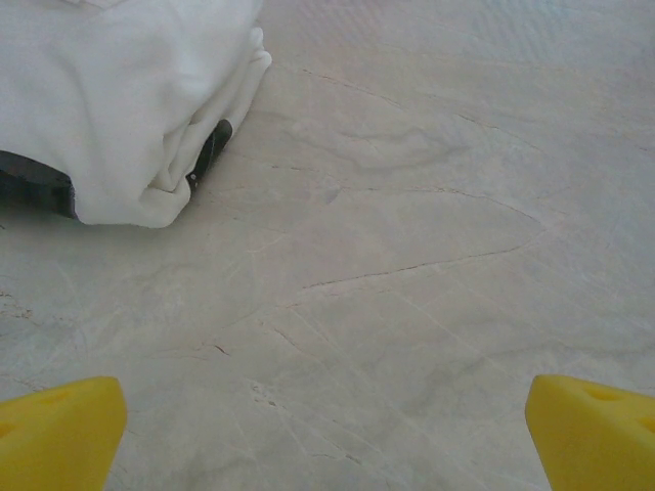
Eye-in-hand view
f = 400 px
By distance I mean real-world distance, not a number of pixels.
Between the point at (596, 304) and the point at (466, 449), what's the distance? 8.6 centimeters
Along the viewing direction, how far away is the point at (66, 414)? 7.4 centimeters
How far from the point at (248, 211) is the point at (315, 118)? 7.7 centimeters
distance camera the point at (470, 359) 14.8 centimeters
